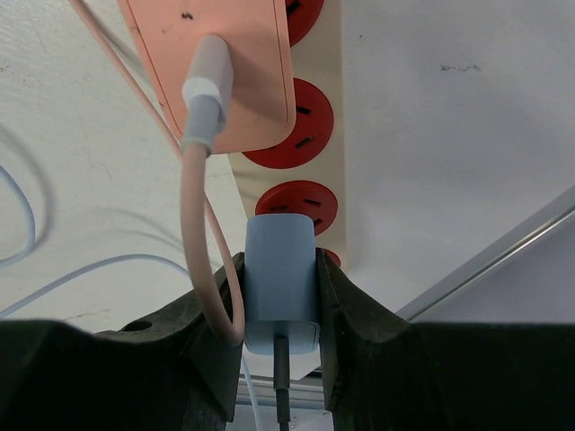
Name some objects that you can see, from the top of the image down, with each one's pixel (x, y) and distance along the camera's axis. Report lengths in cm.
1. pink charger: [165, 34]; 6.1 cm
2. white power strip: [316, 59]; 10.9 cm
3. pink cable: [193, 161]; 5.1 cm
4. white cable: [13, 185]; 16.2 cm
5. white cable: [46, 289]; 22.8 cm

